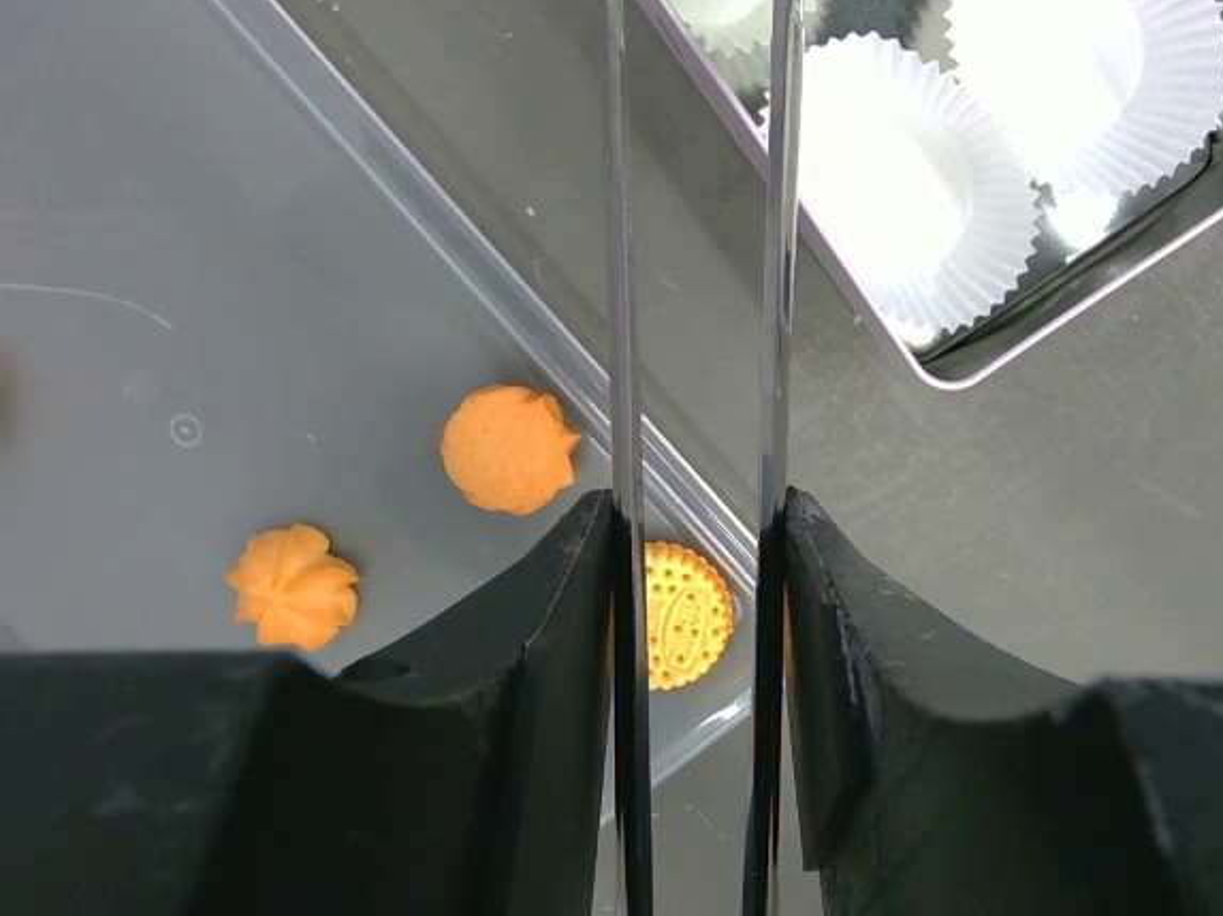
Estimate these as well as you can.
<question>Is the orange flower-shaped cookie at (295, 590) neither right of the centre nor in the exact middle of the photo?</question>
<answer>Yes.</answer>
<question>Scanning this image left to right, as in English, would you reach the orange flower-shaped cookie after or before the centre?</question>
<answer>Before.</answer>
